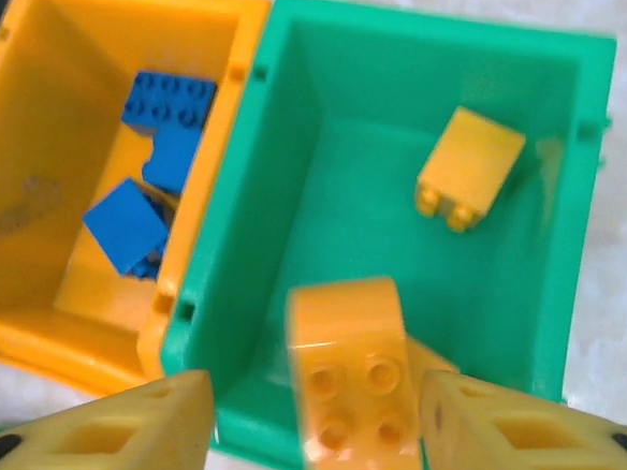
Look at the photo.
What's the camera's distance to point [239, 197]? 14.8 centimetres
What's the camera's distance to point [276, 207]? 19.0 centimetres
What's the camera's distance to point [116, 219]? 20.3 centimetres
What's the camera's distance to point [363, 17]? 15.2 centimetres
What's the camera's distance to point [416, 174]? 21.6 centimetres
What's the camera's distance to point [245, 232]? 16.0 centimetres
